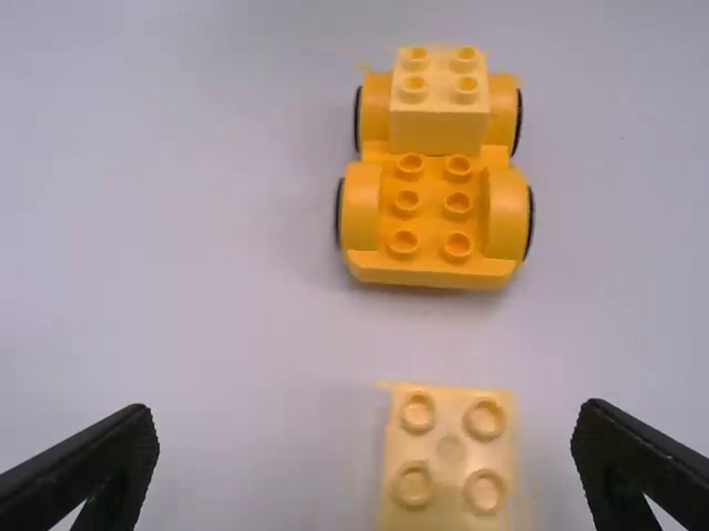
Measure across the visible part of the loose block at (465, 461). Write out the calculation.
Actual size ≈ 3.1 cm
Edge pixels: (382, 455), (514, 465)
Size in pixels = √((514 - 382)² + (465 - 455)²) = 132 px
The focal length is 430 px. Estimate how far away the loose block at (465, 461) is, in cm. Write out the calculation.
Distance = focal length · actual size / size in pixels = 430 · 3.1 / 132 = 10.1 cm
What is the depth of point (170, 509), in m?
0.119
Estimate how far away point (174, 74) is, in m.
0.223
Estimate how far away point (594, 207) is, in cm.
16.1
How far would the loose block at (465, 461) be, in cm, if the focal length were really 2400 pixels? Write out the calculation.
Distance = focal length · actual size / size in pixels = 2400 · 3.1 / 132 = 56.4 cm
